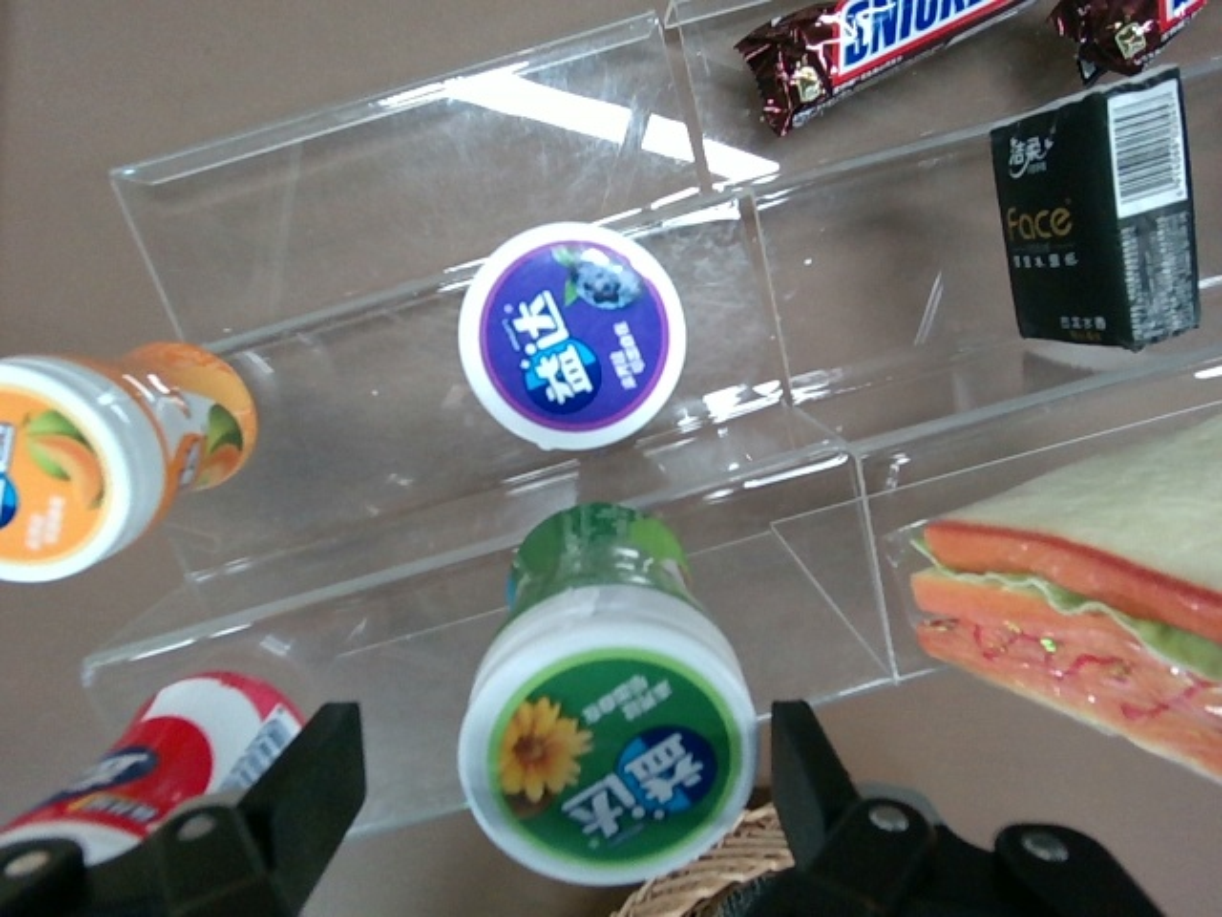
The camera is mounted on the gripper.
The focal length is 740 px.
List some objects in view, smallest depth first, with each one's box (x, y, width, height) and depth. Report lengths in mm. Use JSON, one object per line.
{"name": "wrapped sandwich", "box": [911, 416, 311, 363], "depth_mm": 166}
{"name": "orange gum bottle", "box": [0, 342, 258, 241], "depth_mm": 174}
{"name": "red can", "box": [0, 672, 304, 192], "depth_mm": 186}
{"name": "brown candy bar", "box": [735, 0, 296, 136], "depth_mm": 285}
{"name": "clear acrylic display stand", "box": [664, 0, 554, 187], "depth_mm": 327}
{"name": "clear acrylic display stand", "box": [84, 2, 1138, 829], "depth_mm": 353}
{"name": "wicker basket", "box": [613, 804, 179, 113], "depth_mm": 355}

